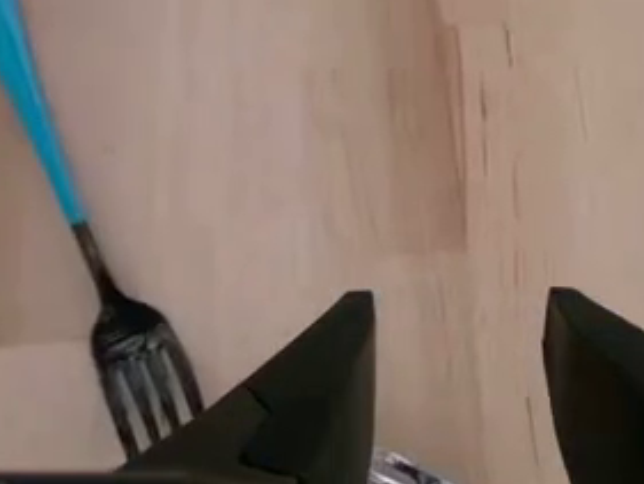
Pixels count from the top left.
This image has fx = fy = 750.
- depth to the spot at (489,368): 21.1 cm
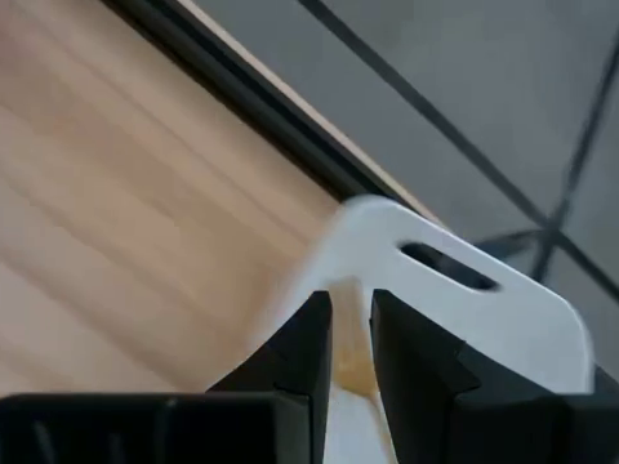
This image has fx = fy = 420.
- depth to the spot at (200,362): 19.9 cm
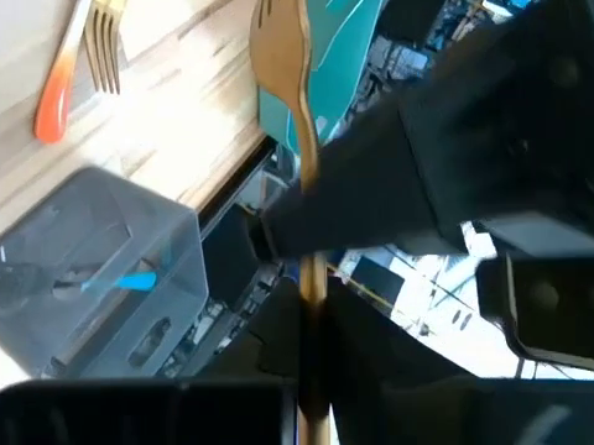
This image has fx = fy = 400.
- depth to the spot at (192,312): 40.9 cm
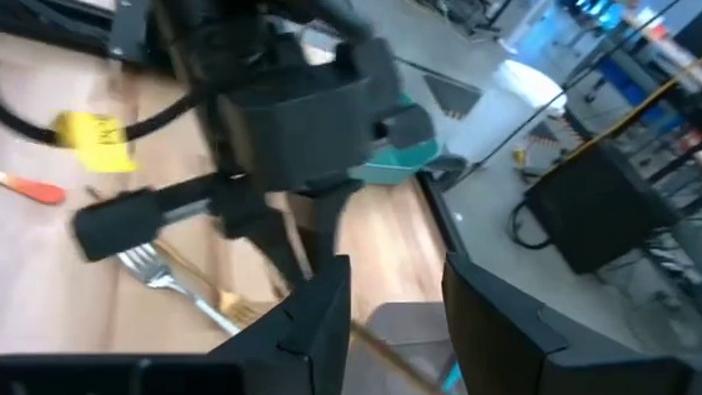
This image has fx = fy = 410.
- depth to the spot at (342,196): 20.8 cm
